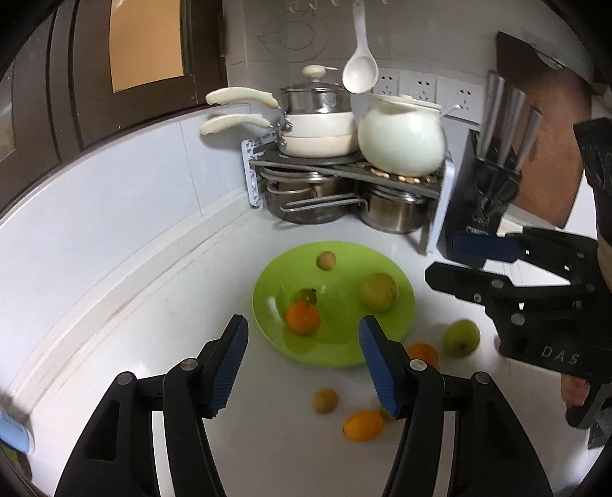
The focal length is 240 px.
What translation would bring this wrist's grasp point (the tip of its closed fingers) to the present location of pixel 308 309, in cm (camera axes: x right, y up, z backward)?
(0.5, -2.1, -13.5)

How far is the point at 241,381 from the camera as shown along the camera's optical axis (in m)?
0.236

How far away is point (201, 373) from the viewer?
0.072 metres

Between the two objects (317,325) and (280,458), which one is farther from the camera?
(317,325)

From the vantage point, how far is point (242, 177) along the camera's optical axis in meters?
0.501

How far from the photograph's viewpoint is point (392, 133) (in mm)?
289

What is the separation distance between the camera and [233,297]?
33.6cm

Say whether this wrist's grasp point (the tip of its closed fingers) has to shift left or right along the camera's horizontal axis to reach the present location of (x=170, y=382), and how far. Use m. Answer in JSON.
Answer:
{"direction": "left", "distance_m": 0.045}

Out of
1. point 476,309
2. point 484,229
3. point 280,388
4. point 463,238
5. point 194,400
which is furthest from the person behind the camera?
point 484,229

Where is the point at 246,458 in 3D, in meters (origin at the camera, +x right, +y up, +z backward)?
(-0.056, -0.195, -0.166)

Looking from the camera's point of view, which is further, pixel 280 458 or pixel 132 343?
pixel 132 343

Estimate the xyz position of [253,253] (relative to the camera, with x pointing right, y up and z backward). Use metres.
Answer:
(-0.089, 0.012, -0.413)

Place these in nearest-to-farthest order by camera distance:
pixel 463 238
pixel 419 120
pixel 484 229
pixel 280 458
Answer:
1. pixel 463 238
2. pixel 280 458
3. pixel 419 120
4. pixel 484 229

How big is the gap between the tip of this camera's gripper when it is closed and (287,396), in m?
0.145

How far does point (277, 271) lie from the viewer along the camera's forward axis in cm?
35.3

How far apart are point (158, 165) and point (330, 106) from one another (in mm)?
319

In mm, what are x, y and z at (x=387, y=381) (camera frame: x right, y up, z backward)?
(30, -44, -74)

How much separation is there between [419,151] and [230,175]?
1.225 feet

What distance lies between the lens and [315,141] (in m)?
0.381

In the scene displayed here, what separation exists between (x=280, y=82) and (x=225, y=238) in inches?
15.03

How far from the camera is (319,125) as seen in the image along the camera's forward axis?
36.7 cm

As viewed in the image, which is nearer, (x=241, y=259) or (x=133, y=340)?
(x=133, y=340)

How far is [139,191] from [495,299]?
0.443m

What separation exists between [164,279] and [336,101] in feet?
1.468

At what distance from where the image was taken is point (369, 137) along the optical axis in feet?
1.045

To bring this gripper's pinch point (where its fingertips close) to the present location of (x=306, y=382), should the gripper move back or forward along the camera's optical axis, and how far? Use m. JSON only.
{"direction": "forward", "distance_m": 0.104}

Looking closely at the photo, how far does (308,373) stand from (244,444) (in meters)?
0.109
